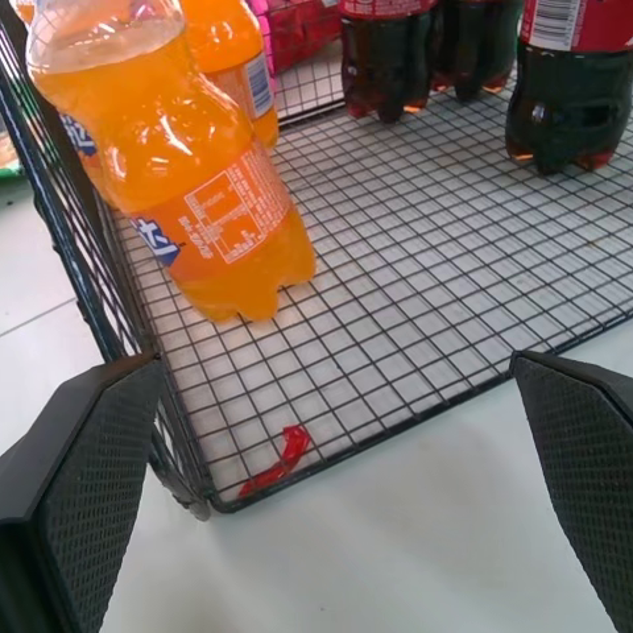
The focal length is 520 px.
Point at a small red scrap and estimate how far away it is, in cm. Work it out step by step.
Location: (294, 449)
Edges: (259, 489), (303, 429)
Apparent size = sqrt((303 - 259)^2 + (489 - 429)^2) = 74 px
Physical size: about 2.7 cm
Depth = focal length * physical size / apparent size = 520 * 2.7 / 74 = 19.0 cm
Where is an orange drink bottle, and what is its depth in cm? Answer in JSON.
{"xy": [183, 198], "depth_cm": 19.1}
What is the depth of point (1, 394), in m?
0.230
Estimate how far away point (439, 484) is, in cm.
16.9
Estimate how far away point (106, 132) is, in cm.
18.5
